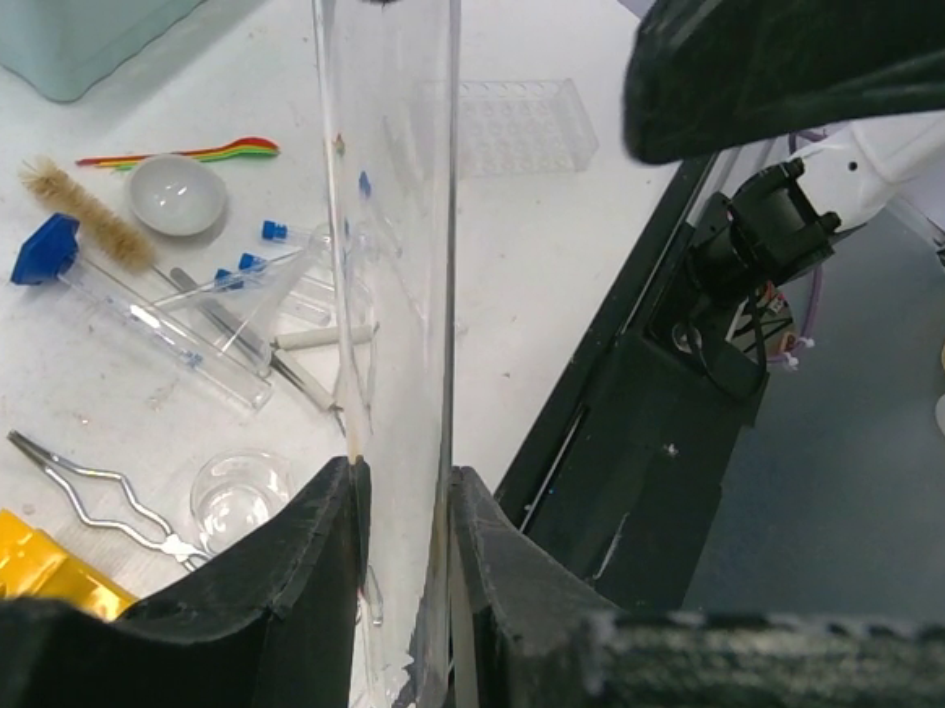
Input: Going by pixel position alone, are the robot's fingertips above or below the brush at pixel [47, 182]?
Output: below
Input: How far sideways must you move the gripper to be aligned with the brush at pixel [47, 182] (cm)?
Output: left: 25.2
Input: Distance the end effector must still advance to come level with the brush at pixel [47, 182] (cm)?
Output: 31.9
